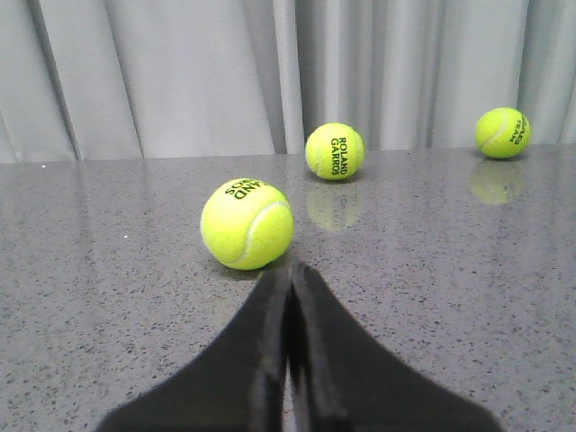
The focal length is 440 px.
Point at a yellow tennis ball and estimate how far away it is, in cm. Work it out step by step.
Location: (247, 223)
Edge pixels: (200, 224), (293, 224)
Apparent size = 293 − 200 = 93 px
True size ≈ 6.8 cm
Distance from the camera = focal length × true size ÷ apparent size = 440 × 6.8 ÷ 93 = 32.2 cm
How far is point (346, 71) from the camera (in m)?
0.62
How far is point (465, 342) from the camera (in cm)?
25.0
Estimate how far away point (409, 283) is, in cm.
30.9
